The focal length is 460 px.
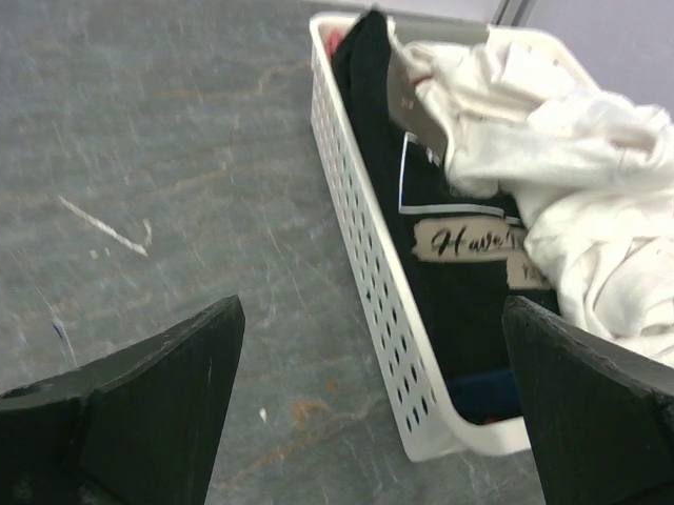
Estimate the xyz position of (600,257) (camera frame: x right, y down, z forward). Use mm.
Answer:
(134, 2, 219)

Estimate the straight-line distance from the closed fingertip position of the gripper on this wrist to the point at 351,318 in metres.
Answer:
0.128

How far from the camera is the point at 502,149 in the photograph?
228 mm

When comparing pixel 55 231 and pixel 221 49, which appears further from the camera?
pixel 221 49

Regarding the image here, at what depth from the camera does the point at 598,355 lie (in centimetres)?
8.9

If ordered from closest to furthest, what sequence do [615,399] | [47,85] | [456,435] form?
[615,399]
[456,435]
[47,85]

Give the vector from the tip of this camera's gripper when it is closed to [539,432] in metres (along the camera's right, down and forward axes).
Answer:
(0.040, 0.029, -0.038)

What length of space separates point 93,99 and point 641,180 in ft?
1.190

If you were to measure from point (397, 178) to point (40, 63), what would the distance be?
312 mm

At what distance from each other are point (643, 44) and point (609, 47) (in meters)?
0.039

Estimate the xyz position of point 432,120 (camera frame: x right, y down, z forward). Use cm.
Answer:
(5.6, -7.7, 26.2)

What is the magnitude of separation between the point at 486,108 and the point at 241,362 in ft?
0.668

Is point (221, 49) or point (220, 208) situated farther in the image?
point (221, 49)

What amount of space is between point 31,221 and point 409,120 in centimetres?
22.9

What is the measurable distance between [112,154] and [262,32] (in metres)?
0.201

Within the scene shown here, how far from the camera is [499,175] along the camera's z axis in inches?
8.77

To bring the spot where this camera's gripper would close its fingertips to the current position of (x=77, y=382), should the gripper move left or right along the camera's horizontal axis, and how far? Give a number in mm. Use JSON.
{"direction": "left", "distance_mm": 57}

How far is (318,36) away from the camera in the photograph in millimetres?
299

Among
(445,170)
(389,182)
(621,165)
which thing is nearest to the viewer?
(621,165)

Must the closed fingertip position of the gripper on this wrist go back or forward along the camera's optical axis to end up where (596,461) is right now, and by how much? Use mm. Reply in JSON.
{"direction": "back", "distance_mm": 67}

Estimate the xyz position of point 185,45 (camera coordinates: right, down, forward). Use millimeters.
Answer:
(-130, -180, 409)

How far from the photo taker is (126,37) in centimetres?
40.2

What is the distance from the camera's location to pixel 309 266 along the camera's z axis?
293 millimetres

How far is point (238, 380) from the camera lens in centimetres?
24.5

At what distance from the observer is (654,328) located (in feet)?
0.682

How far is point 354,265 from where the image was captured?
0.285 metres
